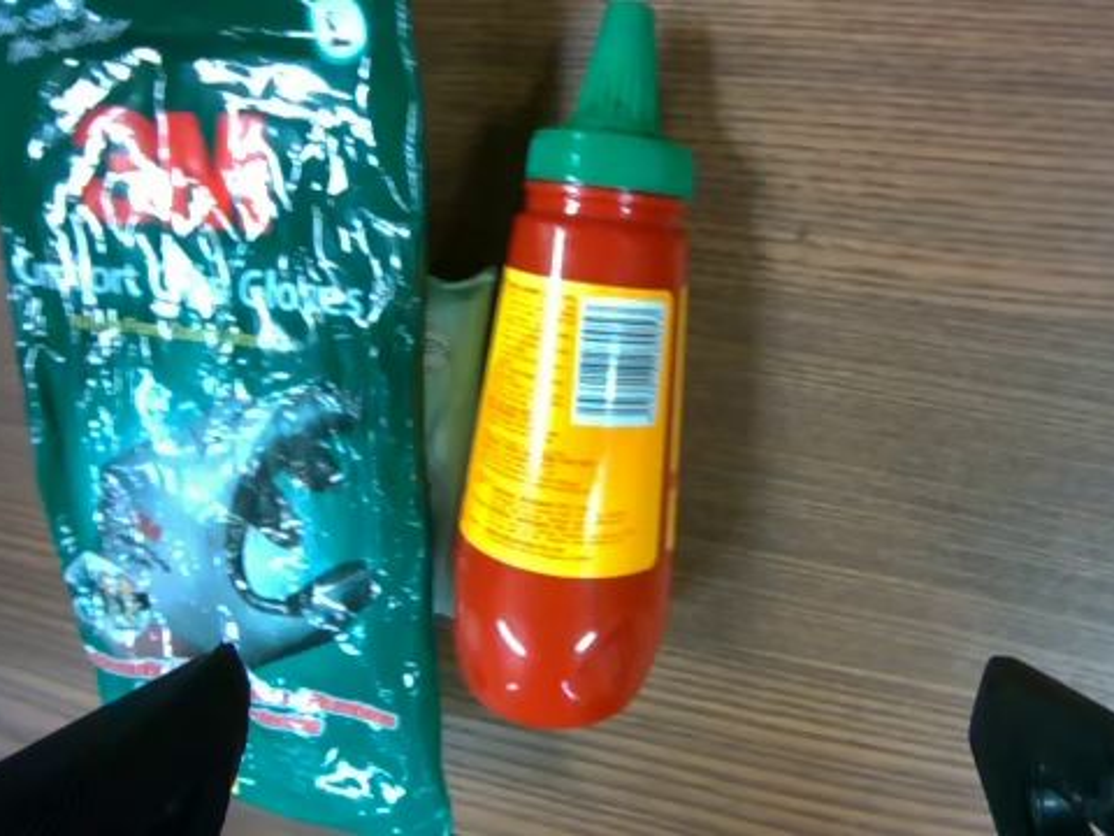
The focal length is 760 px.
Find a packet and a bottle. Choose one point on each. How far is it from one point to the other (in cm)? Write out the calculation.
Packet: at (203, 124), depth: about 19.0 cm
Bottle: at (562, 560), depth: about 18.6 cm
Gap across the image: about 14.3 cm
Depth gap = 19.0 - 18.6 = 0.4 cm
Distance = sqrt(gap across the image^2 + depth gap^2) = sqrt(14.3^2 + 0.4^2) = 14.3 cm
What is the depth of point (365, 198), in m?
0.184
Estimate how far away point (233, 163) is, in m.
0.189
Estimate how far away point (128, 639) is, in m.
0.242
